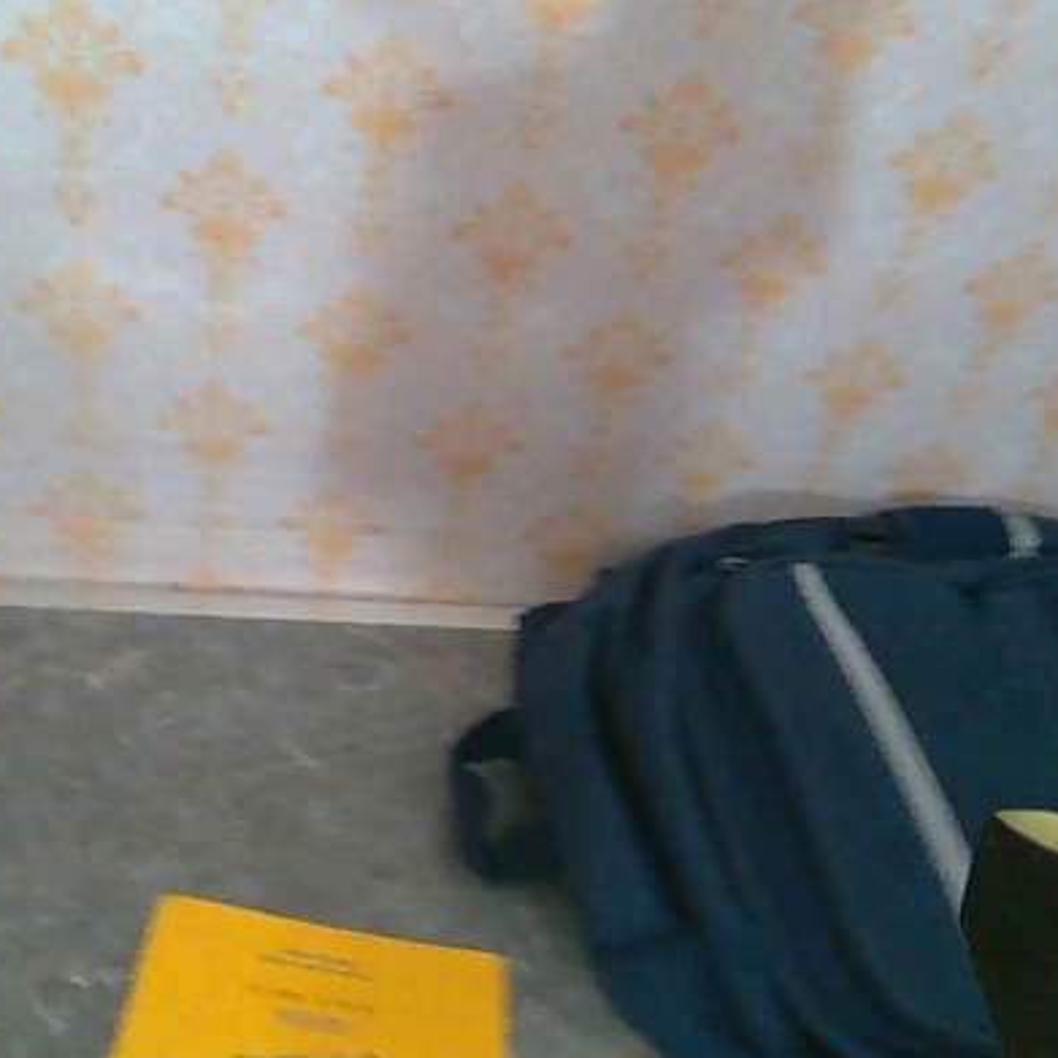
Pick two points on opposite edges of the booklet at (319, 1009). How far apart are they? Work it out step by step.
Actual size ≈ 14.7 cm
Edge pixels: (125, 1009), (510, 1009)
Size in the image = 510 - 125 = 385 px
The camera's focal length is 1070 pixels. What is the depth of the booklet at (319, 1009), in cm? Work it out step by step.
Depth = focal length × actual size / size in the image = 1070 × 14.7 / 385 = 40.9 cm
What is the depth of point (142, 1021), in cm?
38.3
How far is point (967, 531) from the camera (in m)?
0.621
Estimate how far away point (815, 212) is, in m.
0.546
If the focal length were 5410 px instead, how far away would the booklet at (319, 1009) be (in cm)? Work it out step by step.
Depth = focal length × actual size / size in the image = 5410 × 14.7 / 385 = 206.6 cm
